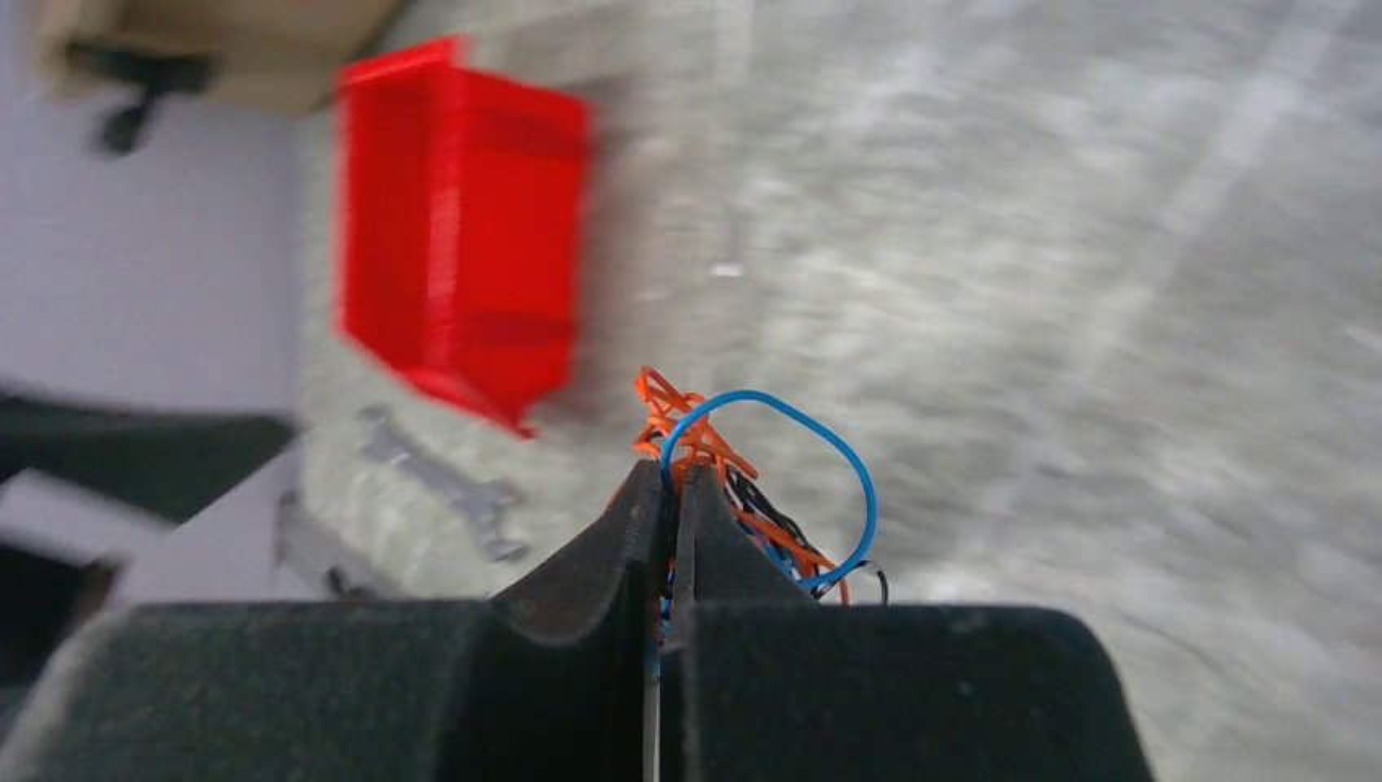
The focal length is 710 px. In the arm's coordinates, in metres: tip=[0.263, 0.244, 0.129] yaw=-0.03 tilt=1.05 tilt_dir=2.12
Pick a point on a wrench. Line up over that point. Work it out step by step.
Wrench: at (476, 497)
Where the gripper would land: (940, 427)
Gap right in the image ≈ -0.297 m
Gap up in the image ≈ -0.067 m
Image right, in the arm's axes = (cos(yaw), sin(yaw)) = (cos(-0.03), sin(-0.03)) = (1.000, -0.030)
Image up, in the arm's axes = (-sin(yaw), cos(yaw)) = (0.030, 1.000)
Move = gap right · image right + gap up · image up = -0.297 · (1.000, -0.030) + (-0.067) · (0.030, 1.000) = (-0.299, -0.058) m
New position = tip + move = (0.263, 0.244) + (-0.299, -0.058) = (-0.036, 0.186) m
Distance to move = √((-0.299)² + (-0.058)²) = 0.305 m
Lined up already (within 0.02 m)? 0.305 ≥ 0.02, so no
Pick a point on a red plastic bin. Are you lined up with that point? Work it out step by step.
Red plastic bin: at (468, 142)
Where the gripper would land: (940, 427)
Gap right in the image ≈ -0.177 m
Gap up in the image ≈ 0.114 m
Image right, in the arm's axes = (cos(yaw), sin(yaw)) = (cos(-0.03), sin(-0.03)) = (1.000, -0.030)
Image up, in the arm's axes = (-sin(yaw), cos(yaw)) = (0.030, 1.000)
Move = gap right · image right + gap up · image up = -0.177 · (1.000, -0.030) + 0.114 · (0.030, 1.000) = (-0.174, 0.119) m
New position = tip + move = (0.263, 0.244) + (-0.174, 0.119) = (0.089, 0.363) m
Distance to move = √((-0.174)² + 0.119²) = 0.211 m
Lined up (within 0.02 m)? 0.211 ≥ 0.02, so no
